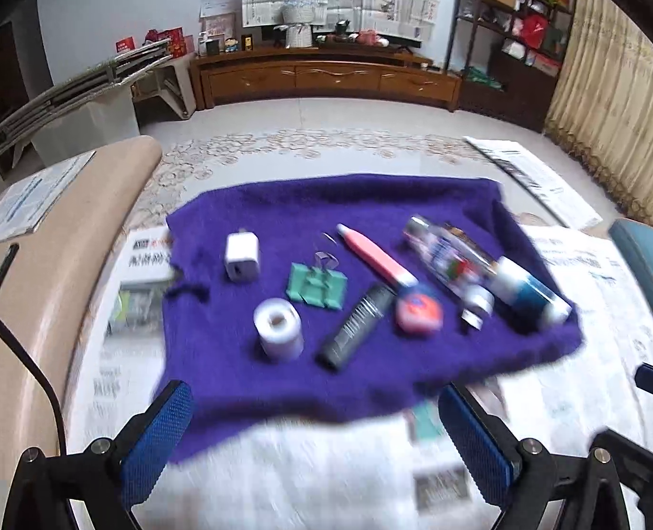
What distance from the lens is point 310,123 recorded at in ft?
4.869

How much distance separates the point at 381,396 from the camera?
6.37 inches

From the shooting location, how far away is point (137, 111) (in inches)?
62.34

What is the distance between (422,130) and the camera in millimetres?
1538

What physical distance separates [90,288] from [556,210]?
0.635m

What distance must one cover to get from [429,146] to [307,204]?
0.284 meters

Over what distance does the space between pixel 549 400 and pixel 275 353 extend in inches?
9.36

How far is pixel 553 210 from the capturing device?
35.9 centimetres

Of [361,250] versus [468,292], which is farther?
[361,250]

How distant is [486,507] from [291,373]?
0.583ft

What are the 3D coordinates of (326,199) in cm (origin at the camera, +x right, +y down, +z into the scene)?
(0.0, -6.8, 29.9)

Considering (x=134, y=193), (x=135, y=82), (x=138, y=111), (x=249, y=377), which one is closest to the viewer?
(x=249, y=377)

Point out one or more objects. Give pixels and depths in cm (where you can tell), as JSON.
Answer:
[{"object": "white charger", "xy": [241, 256], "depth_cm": 22.7}, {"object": "wooden cabinet", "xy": [320, 76], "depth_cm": 165.6}, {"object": "purple towel", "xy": [368, 196], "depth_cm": 30.6}, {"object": "beige padded bench", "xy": [35, 238]}]

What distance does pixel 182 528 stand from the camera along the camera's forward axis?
11.4cm

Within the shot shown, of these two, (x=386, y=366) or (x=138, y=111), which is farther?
(x=138, y=111)

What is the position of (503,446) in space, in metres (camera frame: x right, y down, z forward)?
(0.051, 0.049, 0.060)

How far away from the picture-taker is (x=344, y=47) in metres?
1.515

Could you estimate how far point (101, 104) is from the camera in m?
0.820
